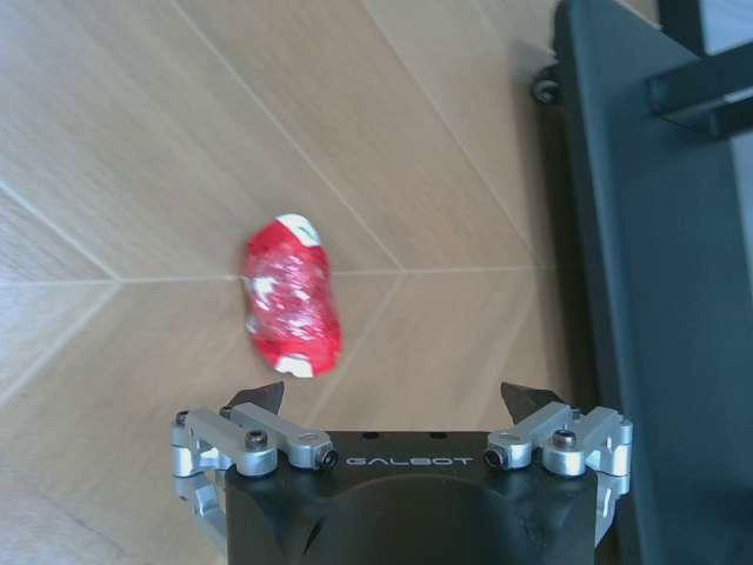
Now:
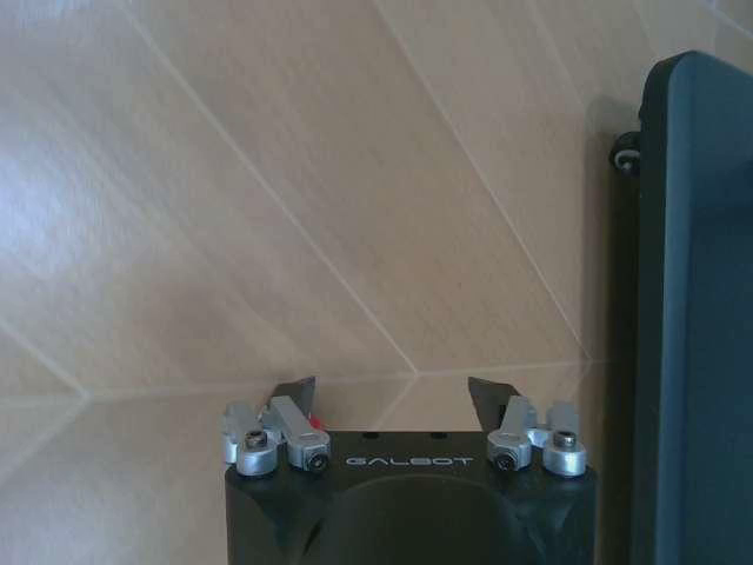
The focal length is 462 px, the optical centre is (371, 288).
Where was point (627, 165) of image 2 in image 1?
[547, 95]
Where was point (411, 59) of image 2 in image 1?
out of view
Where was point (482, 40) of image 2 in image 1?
out of view
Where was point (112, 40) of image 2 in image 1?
out of view
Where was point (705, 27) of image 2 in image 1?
out of view
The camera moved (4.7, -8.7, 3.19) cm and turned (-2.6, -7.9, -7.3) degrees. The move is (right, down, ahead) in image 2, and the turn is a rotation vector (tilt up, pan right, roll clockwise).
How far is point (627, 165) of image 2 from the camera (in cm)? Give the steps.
Same point in image 1: (547, 95)
Lens distortion: small
With the camera's turn undone = (547, 95) rotated by (2.6, 7.9, 7.3) degrees = (656, 86)
Disparity in y = 86 − 165 = -79 px
Pixels from centre = 86 − 288 = -202 px
Depth = (focal length × move down − pixels from centre × move ahead) / disparity = (462 × (-8.7) − (-202) × 3.19) / (-79) = (-4019.4 − (-644.38)) / (-79) = -3375.02 / (-79) = 42.7 cm
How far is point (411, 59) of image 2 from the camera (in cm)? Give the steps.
Same point in image 1: out of view, so can't triangulate
Depth by eye ≈ 32.5 cm
